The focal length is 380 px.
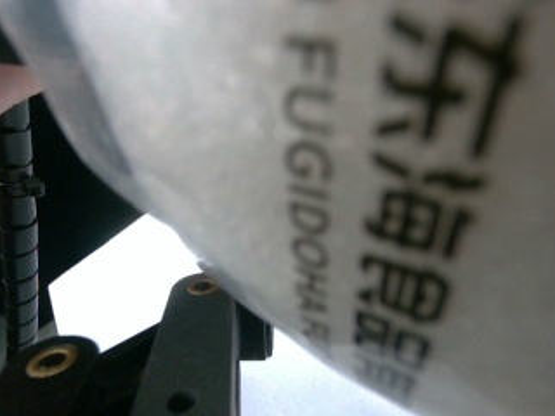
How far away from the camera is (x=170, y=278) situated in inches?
12.09

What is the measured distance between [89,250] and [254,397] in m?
0.245

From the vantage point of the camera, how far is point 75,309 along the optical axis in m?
0.326

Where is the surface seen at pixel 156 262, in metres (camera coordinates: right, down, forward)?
(-0.102, 0.047, 0.327)

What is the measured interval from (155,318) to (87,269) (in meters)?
0.114

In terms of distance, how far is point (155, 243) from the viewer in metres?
0.345

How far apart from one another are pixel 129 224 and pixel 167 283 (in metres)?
0.108

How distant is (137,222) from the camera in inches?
14.89

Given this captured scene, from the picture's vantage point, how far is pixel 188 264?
0.310m

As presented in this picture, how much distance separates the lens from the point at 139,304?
300 millimetres

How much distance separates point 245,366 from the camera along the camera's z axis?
230mm

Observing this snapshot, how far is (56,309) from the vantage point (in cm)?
33.7

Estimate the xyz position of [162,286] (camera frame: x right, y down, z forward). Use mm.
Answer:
(-91, 63, 304)

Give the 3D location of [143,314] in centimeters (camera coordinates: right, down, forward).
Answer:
(-10.2, 8.1, 29.2)

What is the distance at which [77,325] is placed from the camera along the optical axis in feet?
1.025
